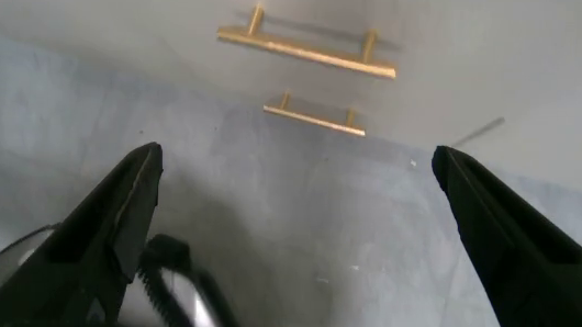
- Does the gap between the lens and the spot at (269, 291) exceed 100 centimetres? True or false?
- False
- Of the two, the spot at (512, 59) and the spot at (471, 295), which one is farther back?
- The spot at (471, 295)
- Who's farther from the camera here, the spot at (2, 153) or the spot at (153, 69)?
- The spot at (2, 153)
- Quick one: depth of the spot at (252, 213)? Answer in centimeters.
- 70.0 centimetres
- Tell me if the spot at (278, 303) is nearer to the camera than 90 centimetres. True or false?
- True
- What's the straight distance from the spot at (252, 213) over to the spot at (471, 295)? Answer in centimeters.
- 42.2 centimetres
